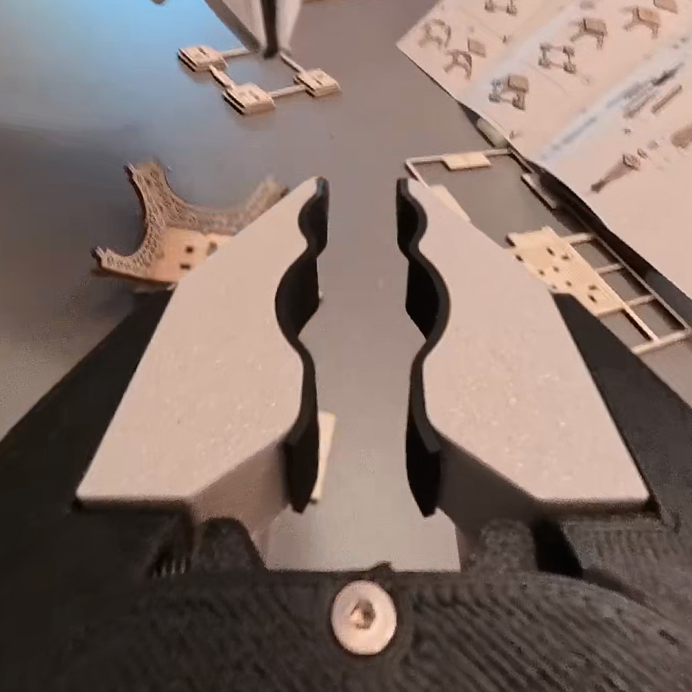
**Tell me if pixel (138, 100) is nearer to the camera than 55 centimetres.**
Yes

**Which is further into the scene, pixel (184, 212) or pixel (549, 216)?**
pixel (549, 216)

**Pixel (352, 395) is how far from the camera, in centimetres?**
23.3

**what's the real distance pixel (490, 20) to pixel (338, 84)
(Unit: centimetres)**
13.9

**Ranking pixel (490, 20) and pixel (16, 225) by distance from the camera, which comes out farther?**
pixel (490, 20)

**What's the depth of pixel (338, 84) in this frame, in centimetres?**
38.1

